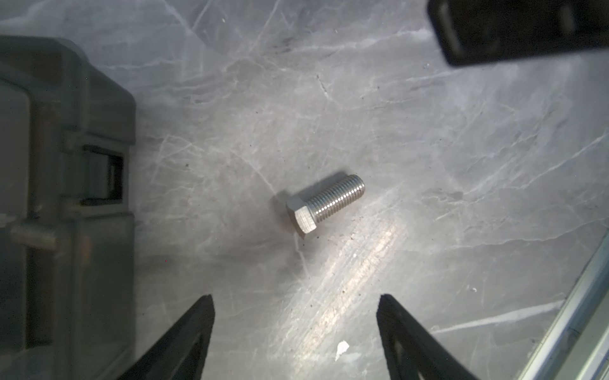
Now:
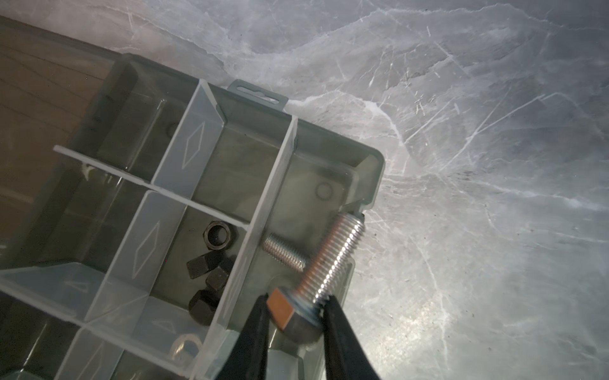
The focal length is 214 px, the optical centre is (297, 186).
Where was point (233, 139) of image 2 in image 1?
out of view
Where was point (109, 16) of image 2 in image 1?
out of view
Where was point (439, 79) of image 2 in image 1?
out of view
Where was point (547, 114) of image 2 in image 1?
out of view
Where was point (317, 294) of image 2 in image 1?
moved
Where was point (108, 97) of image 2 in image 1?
out of view
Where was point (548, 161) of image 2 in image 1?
out of view
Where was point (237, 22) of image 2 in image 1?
out of view
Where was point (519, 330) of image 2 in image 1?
[380, 206]
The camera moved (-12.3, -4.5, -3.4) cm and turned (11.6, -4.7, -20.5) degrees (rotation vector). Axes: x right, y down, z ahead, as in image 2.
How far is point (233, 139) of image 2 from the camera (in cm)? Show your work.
Same point in image 1: out of view, so can't triangulate
Estimated depth ~ 18.9 cm
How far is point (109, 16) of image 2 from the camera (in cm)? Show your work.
Same point in image 1: out of view, so can't triangulate
Estimated depth ~ 21.1 cm
